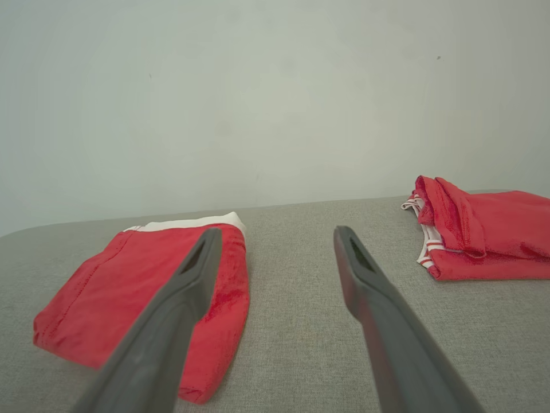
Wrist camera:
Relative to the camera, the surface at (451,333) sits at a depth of 0.21 metres.
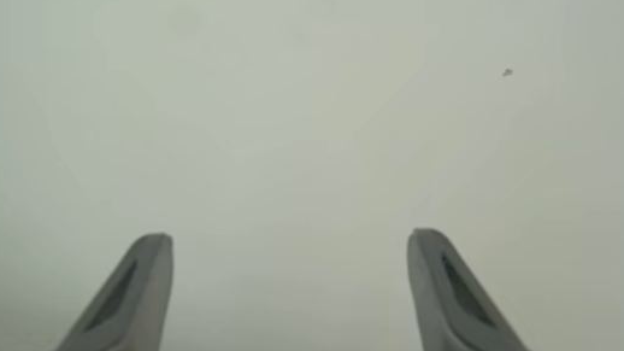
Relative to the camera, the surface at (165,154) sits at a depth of 0.47 metres.
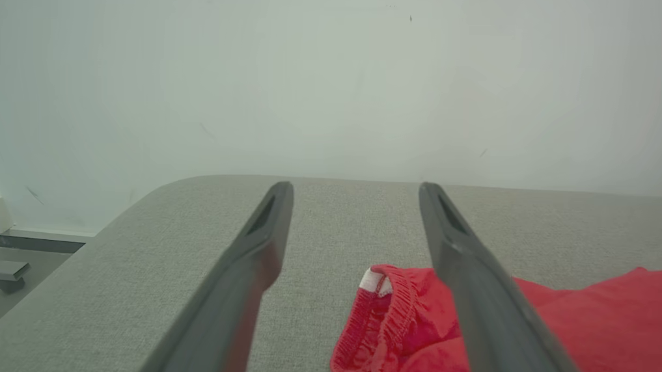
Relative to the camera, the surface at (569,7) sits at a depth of 0.52 metres.
